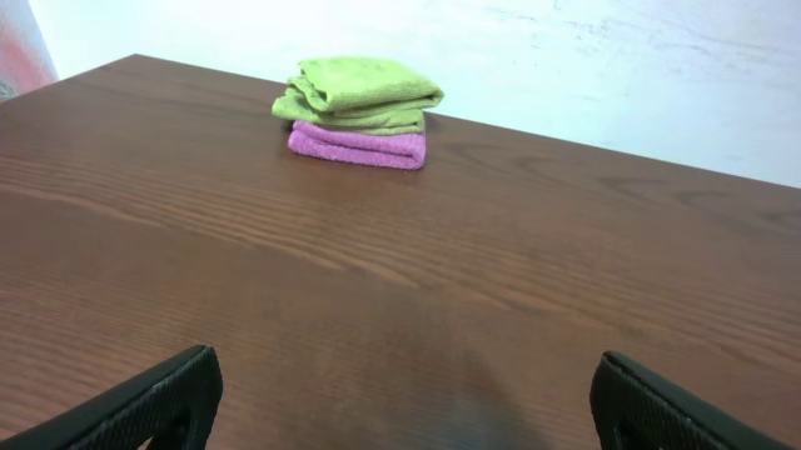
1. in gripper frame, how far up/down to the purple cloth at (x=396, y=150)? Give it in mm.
Down 52 millimetres
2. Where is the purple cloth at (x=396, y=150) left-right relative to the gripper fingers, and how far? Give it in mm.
Left 9 millimetres
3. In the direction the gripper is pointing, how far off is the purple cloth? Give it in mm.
Around 374 millimetres
